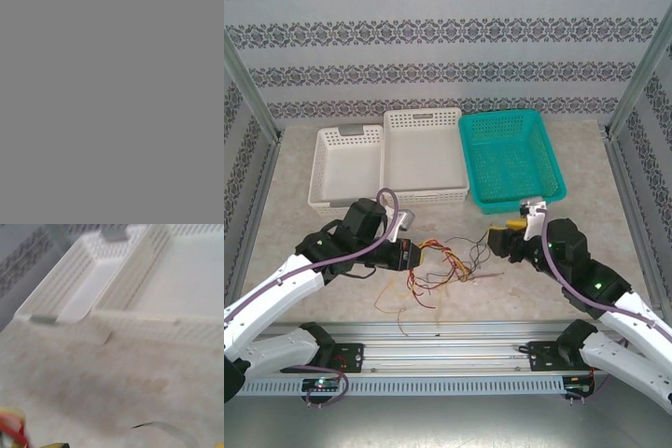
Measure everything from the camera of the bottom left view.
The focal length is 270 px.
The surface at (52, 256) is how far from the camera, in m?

Around 0.921 m.

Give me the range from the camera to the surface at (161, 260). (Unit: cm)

Around 60.7 cm.

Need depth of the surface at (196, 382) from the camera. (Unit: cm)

Around 37.0 cm.

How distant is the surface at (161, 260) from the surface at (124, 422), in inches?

Around 15.2 in.

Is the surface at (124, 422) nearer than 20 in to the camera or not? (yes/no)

Yes.

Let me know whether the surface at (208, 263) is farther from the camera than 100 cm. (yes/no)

No.

